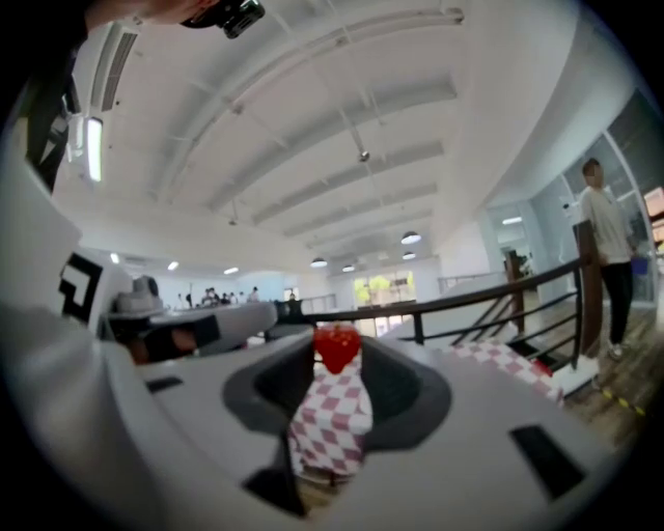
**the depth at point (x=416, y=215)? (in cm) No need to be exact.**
499 centimeters

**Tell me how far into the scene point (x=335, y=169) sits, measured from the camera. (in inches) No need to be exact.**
126 inches

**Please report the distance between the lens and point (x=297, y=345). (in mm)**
91 millimeters

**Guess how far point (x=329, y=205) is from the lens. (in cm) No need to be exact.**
450 centimeters

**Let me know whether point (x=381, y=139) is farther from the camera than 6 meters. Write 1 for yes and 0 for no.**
0

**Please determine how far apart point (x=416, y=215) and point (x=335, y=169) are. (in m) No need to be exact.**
3.37 meters

